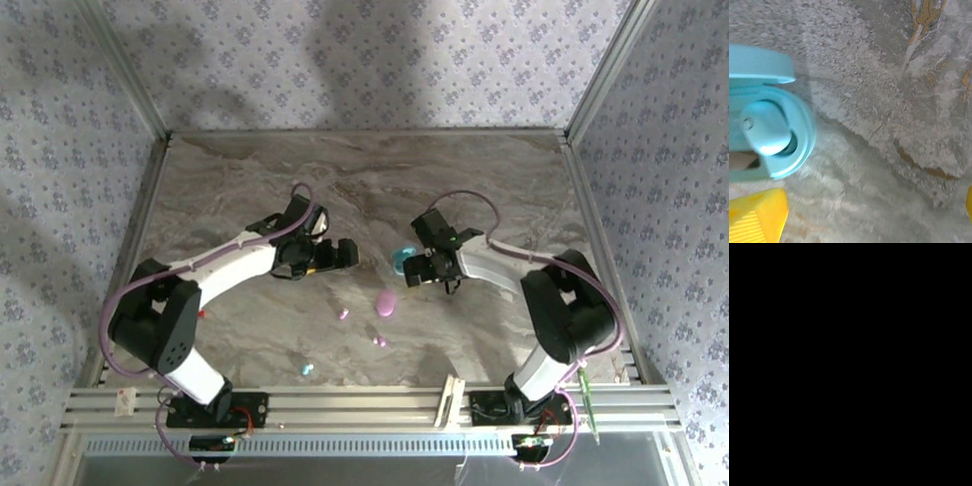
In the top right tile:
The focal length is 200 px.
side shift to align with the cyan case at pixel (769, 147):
Left by 42 mm
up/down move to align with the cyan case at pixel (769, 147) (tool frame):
Up by 31 mm
